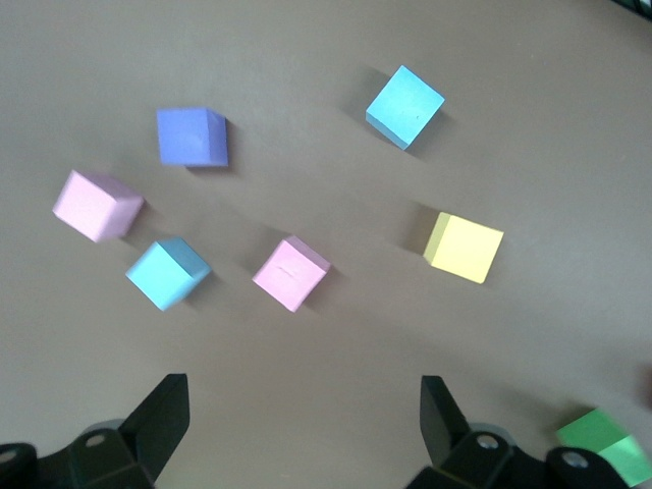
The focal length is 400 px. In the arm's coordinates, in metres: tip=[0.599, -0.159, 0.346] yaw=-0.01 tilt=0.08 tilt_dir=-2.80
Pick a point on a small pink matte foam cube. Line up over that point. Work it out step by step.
Small pink matte foam cube: pixel (295, 269)
Spot straight below the gripper: (342, 265)
Offset right in the image: about -0.051 m
Offset up in the image: about 0.004 m
Image right, in the arm's axes = (cos(yaw), sin(yaw)) = (cos(-0.01), sin(-0.01)) = (1.000, -0.010)
Image up, in the arm's axes = (-sin(yaw), cos(yaw)) = (0.010, 1.000)
Move = offset right * image right + offset up * image up = -0.051 * (1.000, -0.010) + 0.004 * (0.010, 1.000) = (-0.051, 0.005) m
Target = tip + move = (0.599, -0.159) + (-0.051, 0.005) = (0.548, -0.154) m
Distance to move = sqrt((-0.051)^2 + 0.005^2) = 0.051 m
Lined up before the move (within 0.02 m)? 0.051 >= 0.02, so no
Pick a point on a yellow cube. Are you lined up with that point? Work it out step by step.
Yellow cube: pixel (463, 247)
Spot straight below the gripper: (342, 265)
Offset right in the image: about 0.137 m
Offset up in the image: about 0.030 m
Image right, in the arm's axes = (cos(yaw), sin(yaw)) = (cos(-0.01), sin(-0.01)) = (1.000, -0.010)
Image up, in the arm's axes = (-sin(yaw), cos(yaw)) = (0.010, 1.000)
Move = offset right * image right + offset up * image up = 0.137 * (1.000, -0.010) + 0.030 * (0.010, 1.000) = (0.137, 0.029) m
Target = tip + move = (0.599, -0.159) + (0.137, 0.029) = (0.736, -0.130) m
Distance to move = sqrt(0.137^2 + 0.029^2) = 0.140 m
Lined up (within 0.02 m)? 0.140 >= 0.02, so no
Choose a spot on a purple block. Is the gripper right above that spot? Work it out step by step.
Purple block: pixel (191, 131)
Spot straight below the gripper: (342, 265)
Offset right in the image: about -0.167 m
Offset up in the image: about 0.164 m
Image right, in the arm's axes = (cos(yaw), sin(yaw)) = (cos(-0.01), sin(-0.01)) = (1.000, -0.010)
Image up, in the arm's axes = (-sin(yaw), cos(yaw)) = (0.010, 1.000)
Move = offset right * image right + offset up * image up = -0.167 * (1.000, -0.010) + 0.164 * (0.010, 1.000) = (-0.165, 0.166) m
Target = tip + move = (0.599, -0.159) + (-0.165, 0.166) = (0.434, 0.007) m
Distance to move = sqrt((-0.165)^2 + 0.166^2) = 0.234 m
Lined up (within 0.02 m)? 0.234 >= 0.02, so no
